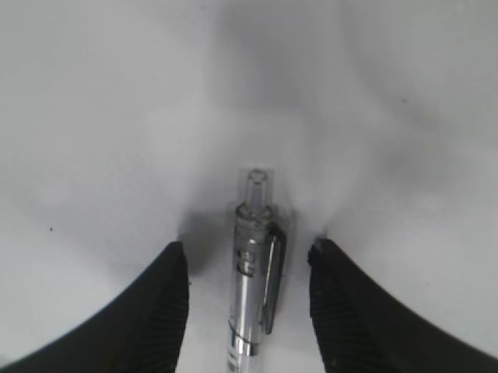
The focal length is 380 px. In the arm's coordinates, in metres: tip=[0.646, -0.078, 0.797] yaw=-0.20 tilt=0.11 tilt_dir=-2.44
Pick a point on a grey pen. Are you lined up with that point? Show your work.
Grey pen: pixel (253, 268)
Spot straight below the gripper: (246, 251)
Error right in the image ≈ 0.003 m
Error up in the image ≈ 0.002 m
Image right, in the arm's axes = (cos(yaw), sin(yaw)) = (cos(-0.20), sin(-0.20)) = (0.980, -0.199)
Image up, in the arm's axes = (-sin(yaw), cos(yaw)) = (0.199, 0.980)
Move = error right · image right + error up · image up = 0.003 · (0.980, -0.199) + 0.002 · (0.199, 0.980) = (0.003, 0.001) m
New position = tip + move = (0.646, -0.078) + (0.003, 0.001) = (0.649, -0.077) m
Length of the move = √(0.003² + 0.001²) = 0.003 m
Lined up (within 0.02 m)? 0.003 < 0.02, so yes
